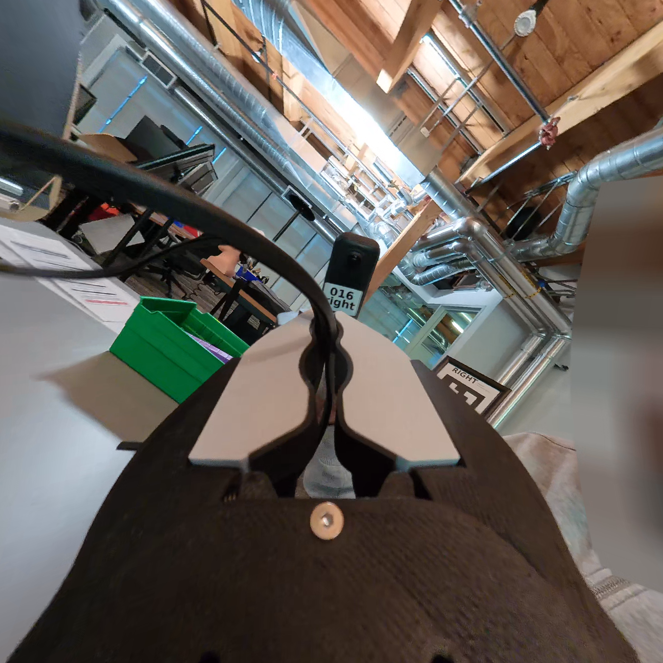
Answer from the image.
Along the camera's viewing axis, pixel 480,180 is 8.4 feet out.
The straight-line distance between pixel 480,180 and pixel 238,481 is 10.5 feet.
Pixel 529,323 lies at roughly 9.9 feet from the camera.
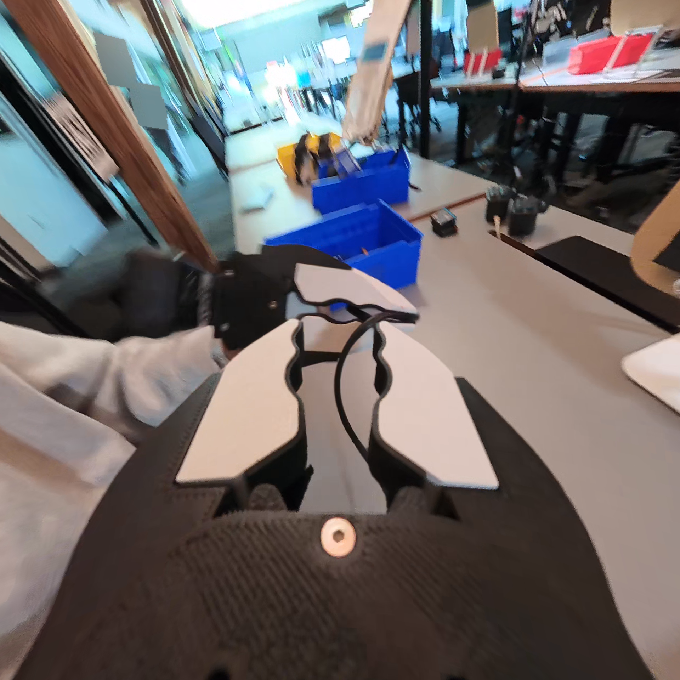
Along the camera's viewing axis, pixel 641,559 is 0.8 feet out.
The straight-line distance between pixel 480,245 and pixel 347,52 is 19.6 feet.
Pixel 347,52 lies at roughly 15.2 feet from the camera.
